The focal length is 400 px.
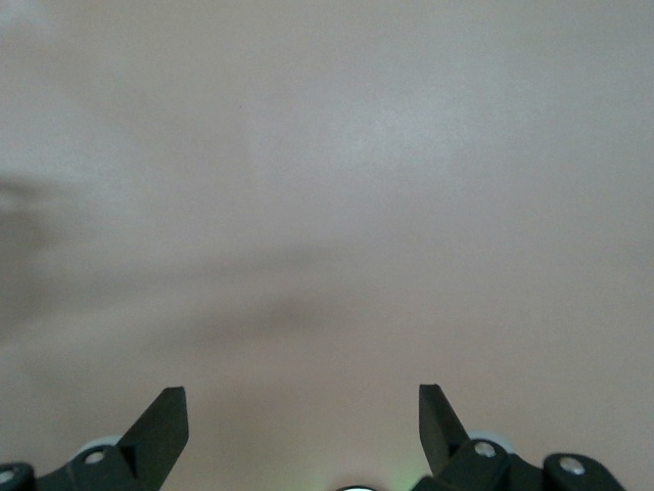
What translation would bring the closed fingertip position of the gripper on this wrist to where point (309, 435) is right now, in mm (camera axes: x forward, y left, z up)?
(530, 25, -272)

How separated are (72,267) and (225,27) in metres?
0.46

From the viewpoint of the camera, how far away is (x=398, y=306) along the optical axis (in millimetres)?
650

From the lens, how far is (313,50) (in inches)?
22.92

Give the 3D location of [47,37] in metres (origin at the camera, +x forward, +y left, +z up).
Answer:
(0.586, 0.421, 0.313)

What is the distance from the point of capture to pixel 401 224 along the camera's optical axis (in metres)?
0.63

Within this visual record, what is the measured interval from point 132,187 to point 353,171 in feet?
1.15

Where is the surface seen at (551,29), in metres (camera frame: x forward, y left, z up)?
(0.569, -0.322, 0.317)

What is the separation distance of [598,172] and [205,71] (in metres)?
0.62

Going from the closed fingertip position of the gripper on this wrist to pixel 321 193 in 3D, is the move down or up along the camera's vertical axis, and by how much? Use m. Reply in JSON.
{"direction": "up", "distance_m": 0.143}

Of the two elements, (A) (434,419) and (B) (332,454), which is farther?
(B) (332,454)

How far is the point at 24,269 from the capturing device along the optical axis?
650 mm

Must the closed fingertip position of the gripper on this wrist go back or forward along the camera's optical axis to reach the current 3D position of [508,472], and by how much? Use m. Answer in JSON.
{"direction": "back", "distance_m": 0.066}

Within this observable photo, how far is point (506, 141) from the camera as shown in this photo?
599mm

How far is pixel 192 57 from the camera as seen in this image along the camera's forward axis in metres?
0.59

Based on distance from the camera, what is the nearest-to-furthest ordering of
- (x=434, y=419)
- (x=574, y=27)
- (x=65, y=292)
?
(x=434, y=419), (x=574, y=27), (x=65, y=292)

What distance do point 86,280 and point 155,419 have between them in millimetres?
629

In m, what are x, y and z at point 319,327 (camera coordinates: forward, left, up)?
(0.660, 0.017, -0.134)

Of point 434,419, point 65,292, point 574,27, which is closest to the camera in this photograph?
point 434,419

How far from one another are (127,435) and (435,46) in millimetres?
618

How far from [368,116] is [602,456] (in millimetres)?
708

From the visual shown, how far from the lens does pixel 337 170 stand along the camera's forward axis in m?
0.61

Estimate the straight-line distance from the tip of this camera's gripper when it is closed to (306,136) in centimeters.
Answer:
49.7

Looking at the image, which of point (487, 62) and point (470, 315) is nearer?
point (487, 62)

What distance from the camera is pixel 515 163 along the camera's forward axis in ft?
1.98

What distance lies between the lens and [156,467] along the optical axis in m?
0.13

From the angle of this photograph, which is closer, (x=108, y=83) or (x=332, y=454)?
(x=108, y=83)
